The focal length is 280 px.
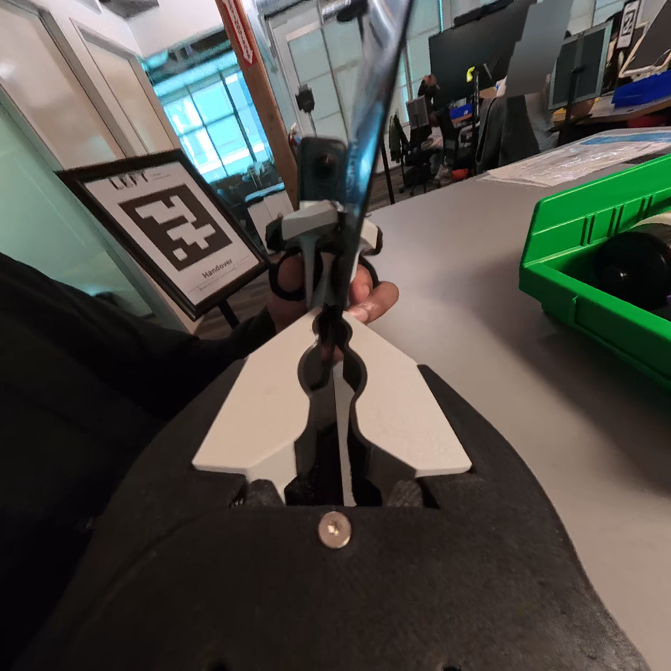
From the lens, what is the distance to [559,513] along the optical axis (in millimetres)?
151

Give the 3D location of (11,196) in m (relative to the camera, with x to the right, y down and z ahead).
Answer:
(-1.852, -0.799, 1.611)

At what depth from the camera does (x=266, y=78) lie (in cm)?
237.9

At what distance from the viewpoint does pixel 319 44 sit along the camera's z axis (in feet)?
15.409

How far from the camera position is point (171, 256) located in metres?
0.544

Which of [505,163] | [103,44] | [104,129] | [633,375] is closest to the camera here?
[633,375]

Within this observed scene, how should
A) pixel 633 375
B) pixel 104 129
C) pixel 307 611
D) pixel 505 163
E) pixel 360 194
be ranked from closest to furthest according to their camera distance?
pixel 307 611 → pixel 360 194 → pixel 633 375 → pixel 505 163 → pixel 104 129

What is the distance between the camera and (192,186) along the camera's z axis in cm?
61.6

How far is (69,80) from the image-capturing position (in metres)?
2.169

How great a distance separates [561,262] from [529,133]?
6.888 feet

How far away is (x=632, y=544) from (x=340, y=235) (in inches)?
7.81

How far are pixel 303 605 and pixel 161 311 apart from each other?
2.758 meters

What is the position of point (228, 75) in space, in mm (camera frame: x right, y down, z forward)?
(-1617, -3945, 4273)

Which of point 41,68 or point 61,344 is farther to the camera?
point 41,68

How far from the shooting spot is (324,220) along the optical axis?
0.137m

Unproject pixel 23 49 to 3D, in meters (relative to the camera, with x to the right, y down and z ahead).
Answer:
(-2.046, -1.875, 1.847)

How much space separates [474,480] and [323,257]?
0.141 m

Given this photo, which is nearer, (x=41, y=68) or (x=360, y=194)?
(x=360, y=194)

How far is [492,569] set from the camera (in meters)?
0.047

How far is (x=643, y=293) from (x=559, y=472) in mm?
153

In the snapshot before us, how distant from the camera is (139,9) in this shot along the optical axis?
2973 mm

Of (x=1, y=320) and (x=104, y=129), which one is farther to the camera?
(x=104, y=129)

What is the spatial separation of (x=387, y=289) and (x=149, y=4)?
4.833 meters
